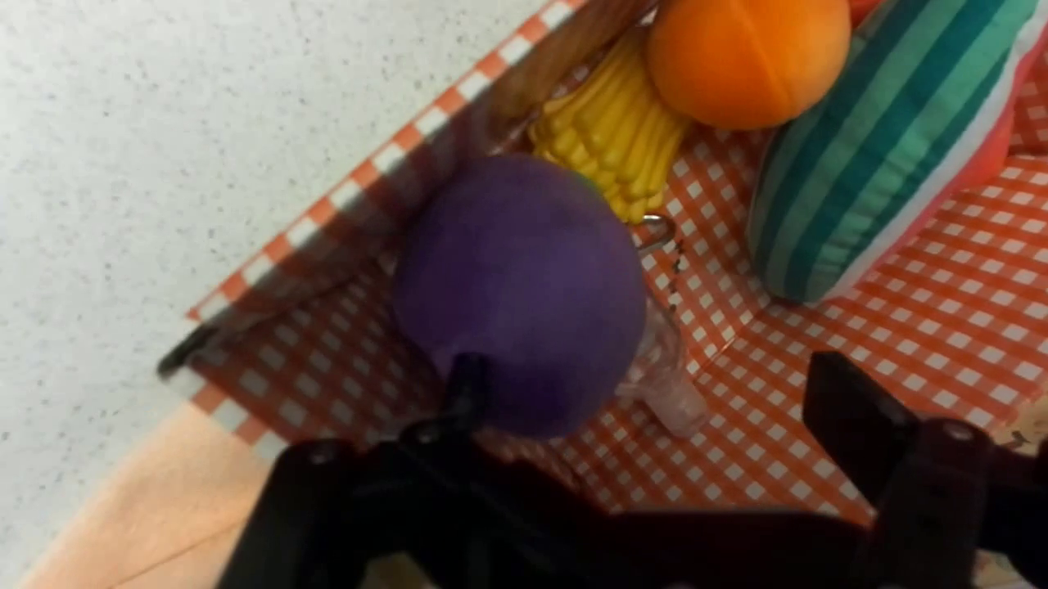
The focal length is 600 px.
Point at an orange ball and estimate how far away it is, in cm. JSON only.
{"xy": [749, 60], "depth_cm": 16.6}
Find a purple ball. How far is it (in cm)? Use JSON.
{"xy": [524, 270], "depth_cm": 14.9}
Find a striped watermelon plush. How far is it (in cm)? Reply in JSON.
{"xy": [883, 139], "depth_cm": 17.8}
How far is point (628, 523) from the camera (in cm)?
8.5
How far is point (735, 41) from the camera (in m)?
0.16
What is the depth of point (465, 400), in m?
0.13
